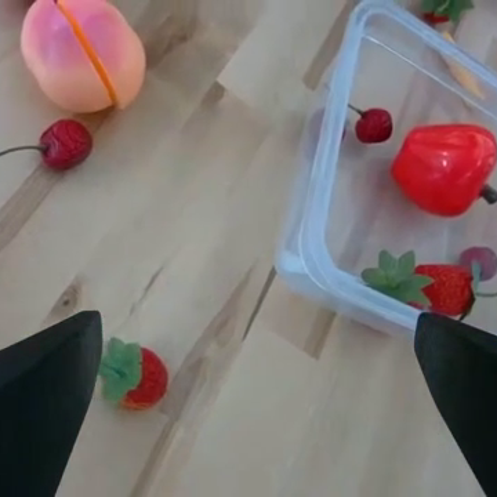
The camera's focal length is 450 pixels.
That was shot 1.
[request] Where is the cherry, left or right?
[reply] right
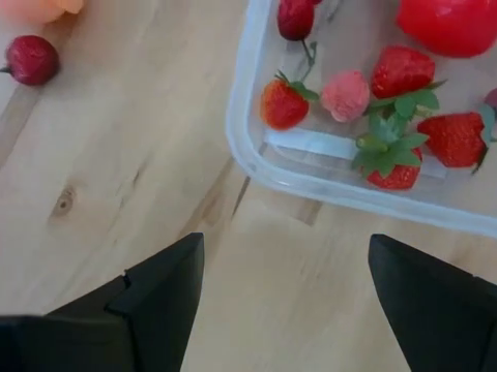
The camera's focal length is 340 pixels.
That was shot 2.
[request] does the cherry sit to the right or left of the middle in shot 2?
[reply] left
